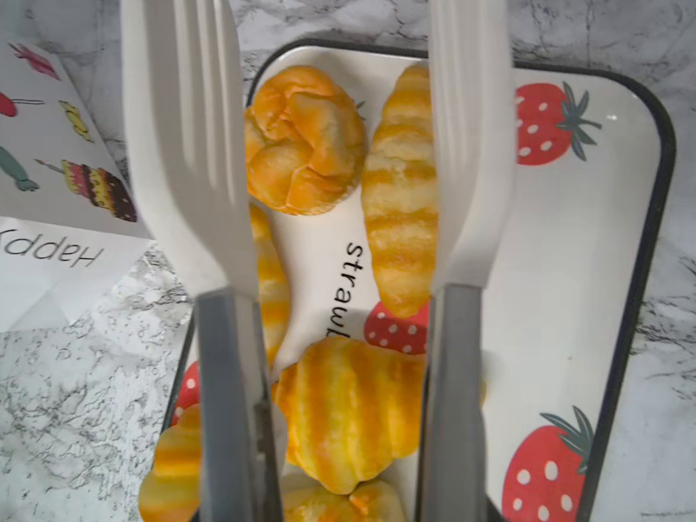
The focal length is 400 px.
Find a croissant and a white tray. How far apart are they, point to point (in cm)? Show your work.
Croissant: pixel (397, 196), depth ~ 22.2 cm
White tray: pixel (569, 273), depth ~ 23.3 cm
Gap in the image plane ~ 10.9 cm
Depth gap = 23.3 - 22.2 = 1.1 cm
Distance = sqrt(gap in the image plane**2 + depth gap**2) = sqrt(10.9**2 + 1.1**2) = 11.0 cm
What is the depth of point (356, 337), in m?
0.270
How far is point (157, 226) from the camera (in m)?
0.064
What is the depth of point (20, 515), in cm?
34.6
